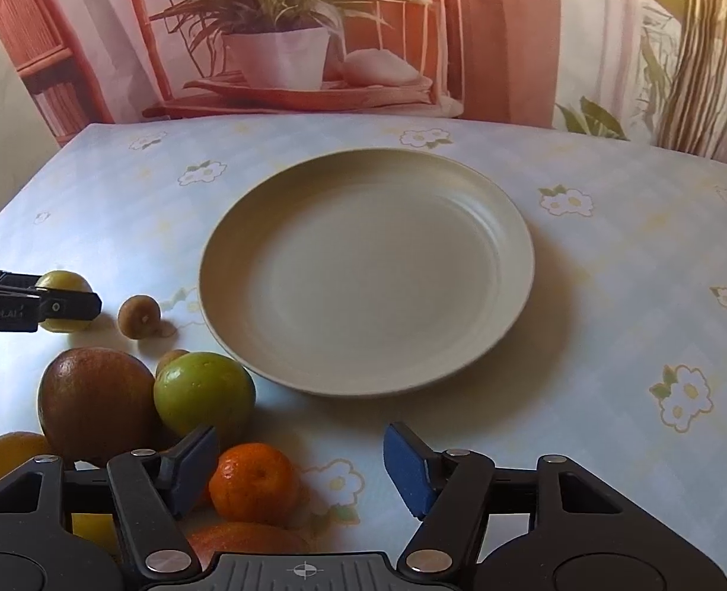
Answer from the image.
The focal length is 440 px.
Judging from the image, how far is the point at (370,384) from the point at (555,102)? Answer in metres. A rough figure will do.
approx 0.42 m

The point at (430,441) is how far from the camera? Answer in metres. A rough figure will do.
0.20 m from the camera.

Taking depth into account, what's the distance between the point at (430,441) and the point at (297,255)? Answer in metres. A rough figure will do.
Roughly 0.14 m.

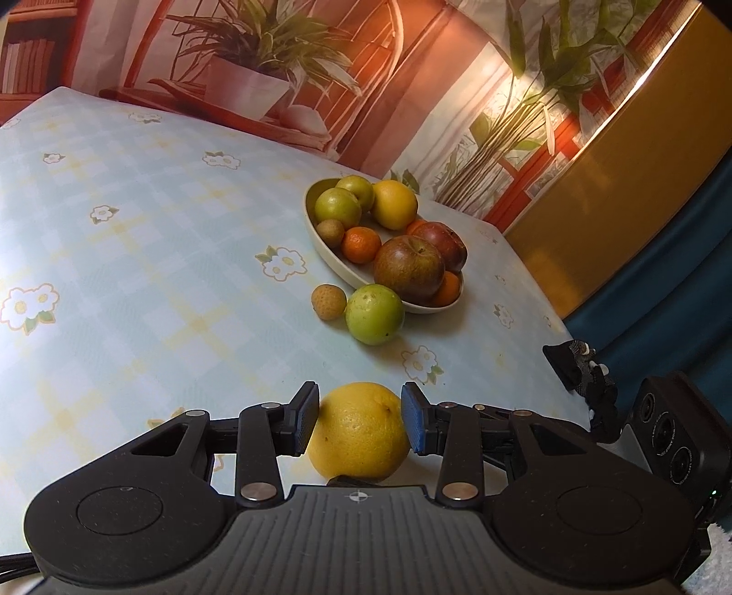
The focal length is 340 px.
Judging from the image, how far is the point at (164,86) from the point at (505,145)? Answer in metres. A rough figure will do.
approx 0.66 m

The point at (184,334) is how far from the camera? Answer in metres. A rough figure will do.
0.19 m from the camera.

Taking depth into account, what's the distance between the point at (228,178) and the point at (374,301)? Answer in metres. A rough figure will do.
Roughly 0.21 m.

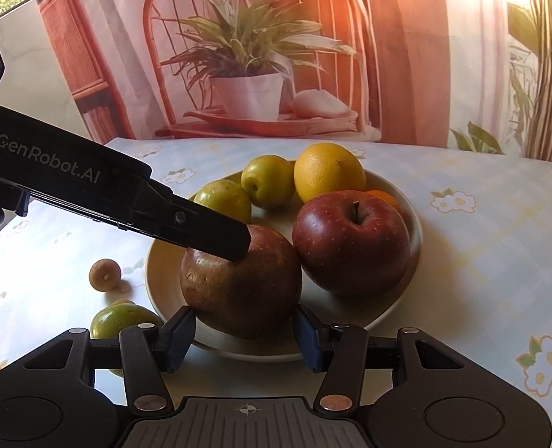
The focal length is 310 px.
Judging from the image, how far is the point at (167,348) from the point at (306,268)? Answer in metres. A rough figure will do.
approx 0.10 m

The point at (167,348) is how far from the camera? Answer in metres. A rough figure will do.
0.09 m from the camera.

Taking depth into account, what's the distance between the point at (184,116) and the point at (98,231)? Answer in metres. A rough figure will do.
Roughly 0.36 m.

